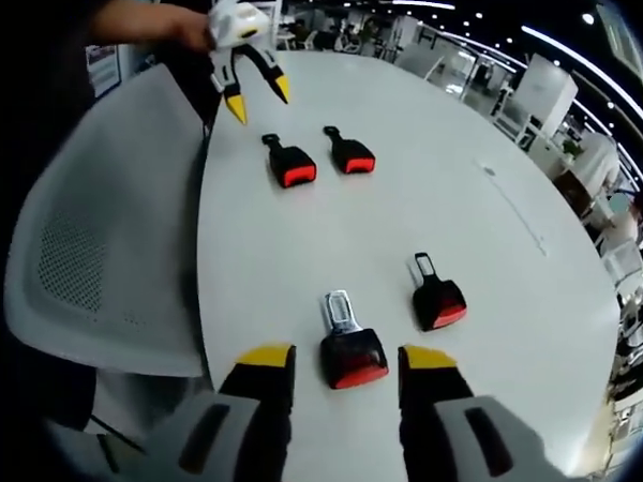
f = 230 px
Tell me the distance between the camera and the spot at (479, 157). (in cm)
approx. 47.0 centimetres

Tell me the distance between the camera and the spot at (221, 298). (in cm)
approx. 20.0 centimetres

Tell me the distance between the camera and the spot at (448, 273). (in cm)
approx. 24.3 centimetres

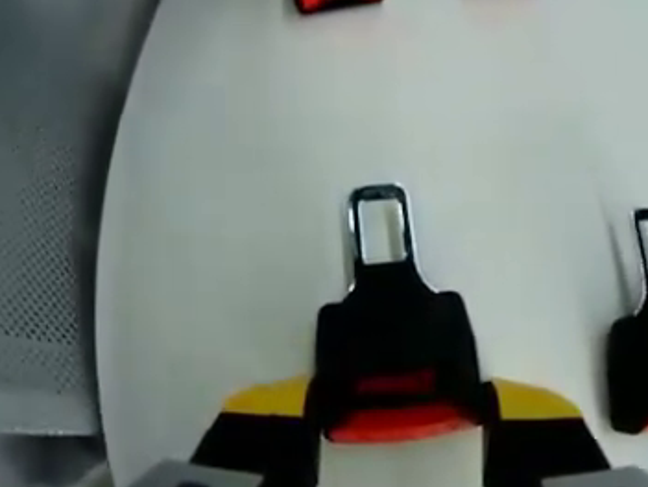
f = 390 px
Tell me the distance between the camera and the spot at (445, 419). (in cm)
approx. 10.1 centimetres

Tell me the distance between the camera and the spot at (420, 316). (in cm)
approx. 11.9 centimetres

Tell me the distance between the camera and the spot at (562, 415). (in cm)
approx. 7.3 centimetres

